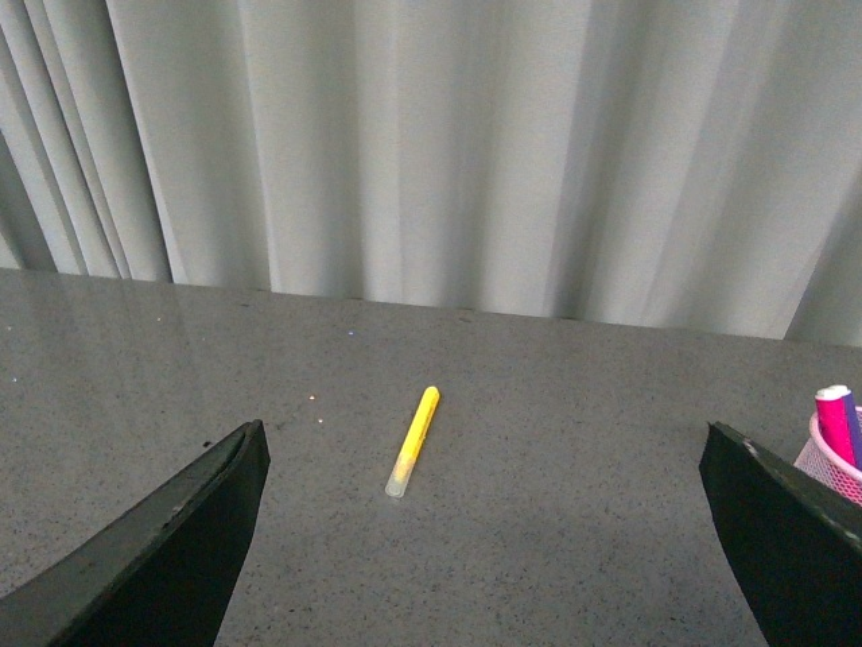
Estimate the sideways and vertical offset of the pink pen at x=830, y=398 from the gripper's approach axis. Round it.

Right by 27 centimetres, down by 15 centimetres

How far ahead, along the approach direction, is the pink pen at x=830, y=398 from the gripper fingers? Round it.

22 centimetres

